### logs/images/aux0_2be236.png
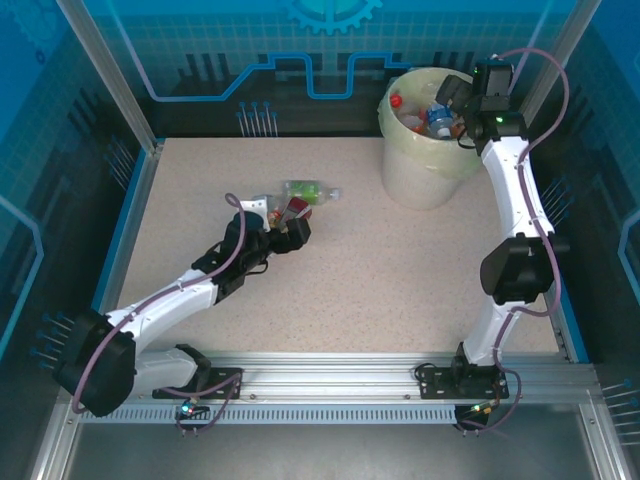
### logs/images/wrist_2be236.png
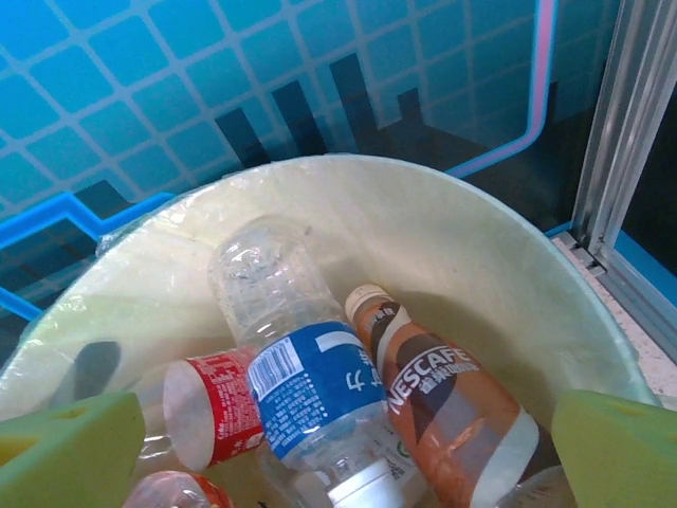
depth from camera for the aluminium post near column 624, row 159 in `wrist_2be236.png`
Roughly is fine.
390 millimeters
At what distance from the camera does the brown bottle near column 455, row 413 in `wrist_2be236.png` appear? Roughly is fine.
184 millimeters
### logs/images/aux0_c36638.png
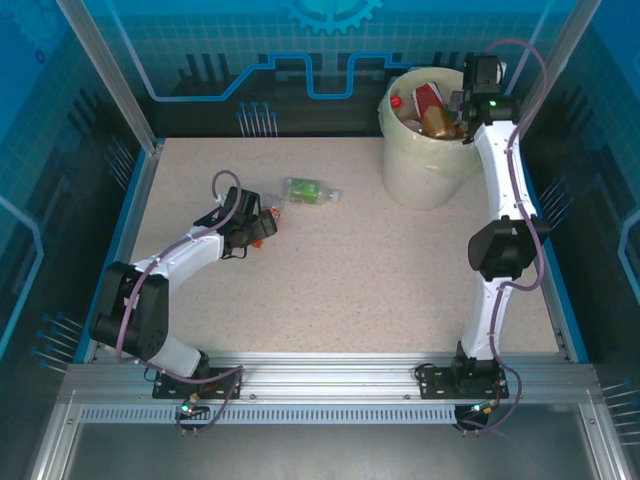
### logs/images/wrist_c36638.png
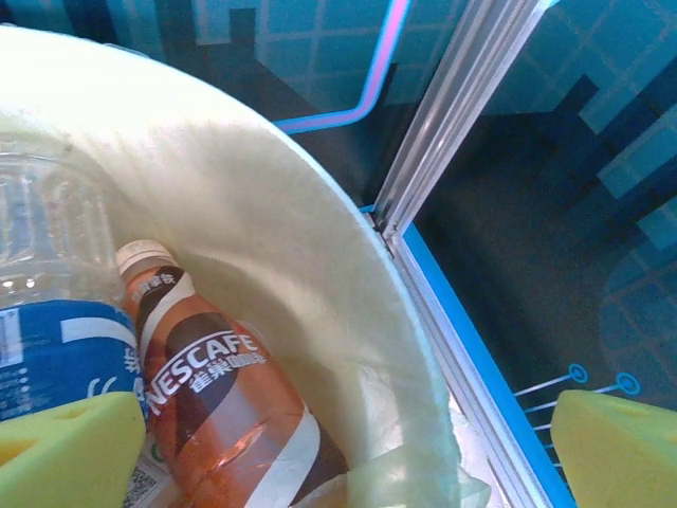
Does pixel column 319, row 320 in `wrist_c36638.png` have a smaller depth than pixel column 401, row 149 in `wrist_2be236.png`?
yep
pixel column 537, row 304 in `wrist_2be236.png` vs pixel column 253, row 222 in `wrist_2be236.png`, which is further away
pixel column 253, row 222 in `wrist_2be236.png`
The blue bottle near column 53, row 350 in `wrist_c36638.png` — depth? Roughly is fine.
131 millimeters
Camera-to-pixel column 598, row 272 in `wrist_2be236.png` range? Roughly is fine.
471 millimeters
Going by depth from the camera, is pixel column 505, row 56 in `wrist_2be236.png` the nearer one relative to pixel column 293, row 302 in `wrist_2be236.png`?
nope
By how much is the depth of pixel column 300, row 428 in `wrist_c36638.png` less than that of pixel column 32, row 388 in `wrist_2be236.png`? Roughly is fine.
45 millimeters
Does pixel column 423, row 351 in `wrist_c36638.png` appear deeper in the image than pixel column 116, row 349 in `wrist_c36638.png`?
nope
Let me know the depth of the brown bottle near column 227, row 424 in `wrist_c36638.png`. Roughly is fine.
149 millimeters
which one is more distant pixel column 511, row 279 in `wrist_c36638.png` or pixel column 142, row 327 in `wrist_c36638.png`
pixel column 511, row 279 in `wrist_c36638.png`
